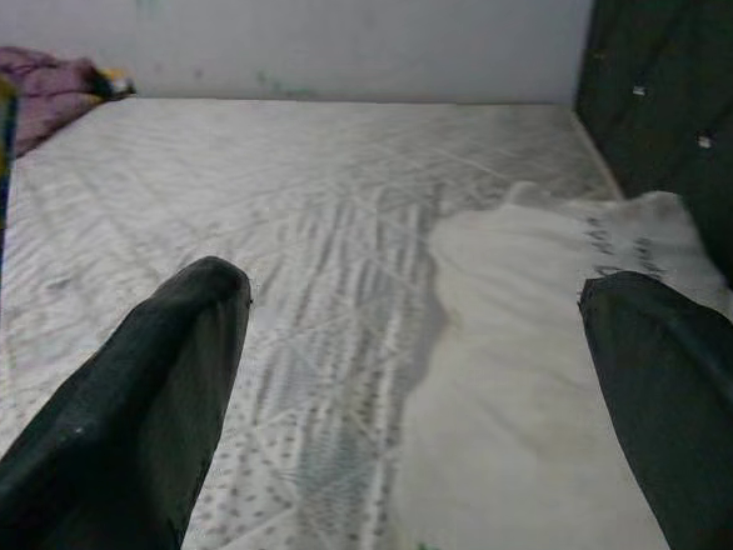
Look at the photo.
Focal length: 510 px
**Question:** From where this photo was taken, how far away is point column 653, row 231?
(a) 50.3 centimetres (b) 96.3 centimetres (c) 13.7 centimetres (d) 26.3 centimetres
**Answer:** (a)

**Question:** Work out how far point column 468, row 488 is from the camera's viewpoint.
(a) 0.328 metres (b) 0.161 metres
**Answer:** (a)

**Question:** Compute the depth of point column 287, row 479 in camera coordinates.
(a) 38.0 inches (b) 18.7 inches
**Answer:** (b)

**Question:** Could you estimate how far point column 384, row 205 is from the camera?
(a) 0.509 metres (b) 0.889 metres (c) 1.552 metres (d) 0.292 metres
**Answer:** (b)

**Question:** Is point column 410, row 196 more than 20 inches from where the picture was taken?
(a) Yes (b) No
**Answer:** (a)

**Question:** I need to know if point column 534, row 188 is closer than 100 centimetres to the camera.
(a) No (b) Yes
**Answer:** (b)

